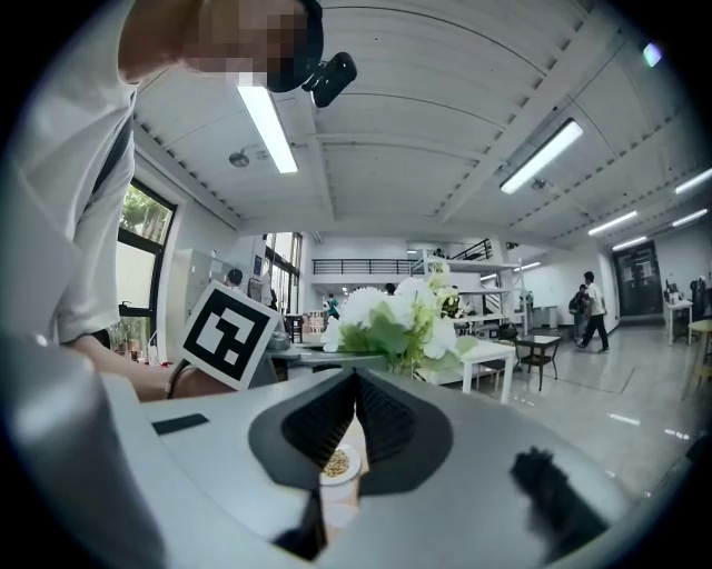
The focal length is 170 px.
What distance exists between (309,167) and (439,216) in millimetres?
2316

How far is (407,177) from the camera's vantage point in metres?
2.011

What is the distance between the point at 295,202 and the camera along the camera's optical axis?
254.7 centimetres

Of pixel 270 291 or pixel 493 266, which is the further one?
pixel 270 291

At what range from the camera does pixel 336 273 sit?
4.851 metres

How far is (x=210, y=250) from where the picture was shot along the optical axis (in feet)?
7.380

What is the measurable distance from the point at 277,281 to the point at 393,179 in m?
3.731

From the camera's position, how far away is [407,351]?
17.6cm

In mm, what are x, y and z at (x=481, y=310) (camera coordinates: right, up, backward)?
(3971, -827, -4646)

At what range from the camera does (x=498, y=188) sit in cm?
192.8

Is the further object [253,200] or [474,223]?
[474,223]

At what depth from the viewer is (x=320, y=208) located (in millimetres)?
2764

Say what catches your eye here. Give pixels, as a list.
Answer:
- flowers (393,310)

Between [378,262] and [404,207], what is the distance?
89.05 inches

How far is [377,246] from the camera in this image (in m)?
4.850

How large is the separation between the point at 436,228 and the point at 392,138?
1.932 metres

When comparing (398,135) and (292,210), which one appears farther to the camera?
(292,210)

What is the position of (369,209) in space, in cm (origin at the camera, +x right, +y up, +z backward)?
(22.3, 133.6, -281.5)
